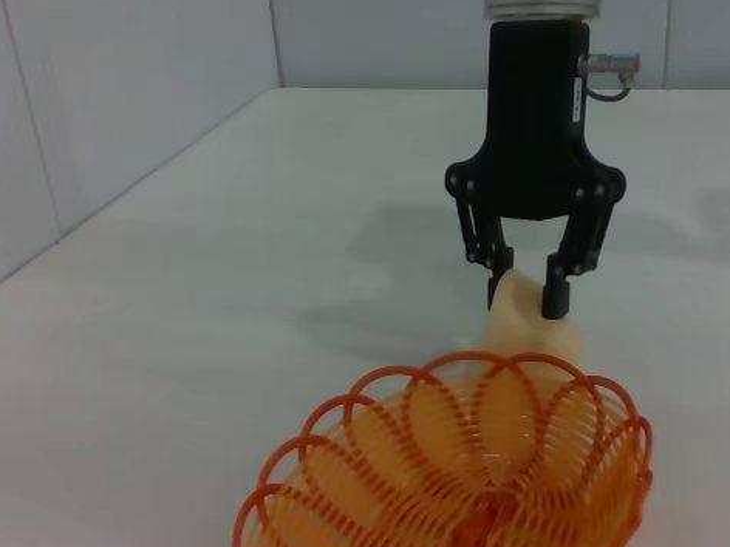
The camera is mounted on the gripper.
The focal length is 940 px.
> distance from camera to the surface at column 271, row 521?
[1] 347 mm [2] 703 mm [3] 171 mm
1
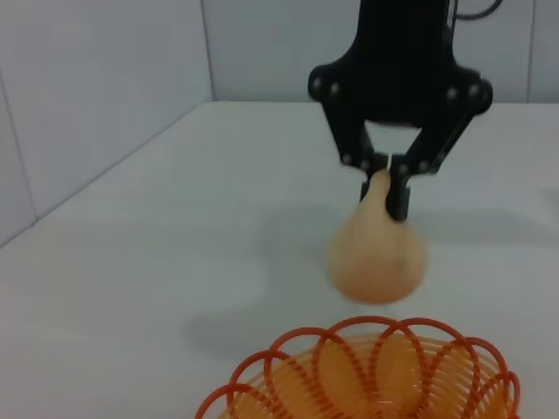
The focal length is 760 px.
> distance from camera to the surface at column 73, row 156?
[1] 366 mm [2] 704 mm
2
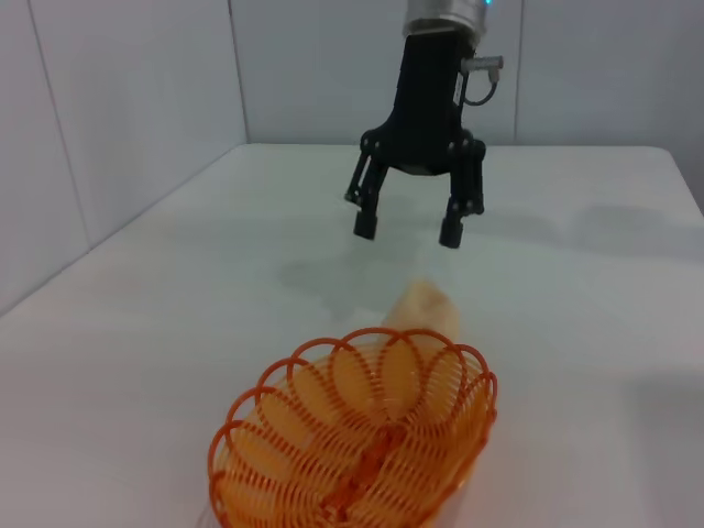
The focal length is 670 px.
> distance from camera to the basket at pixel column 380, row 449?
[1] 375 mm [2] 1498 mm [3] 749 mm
1
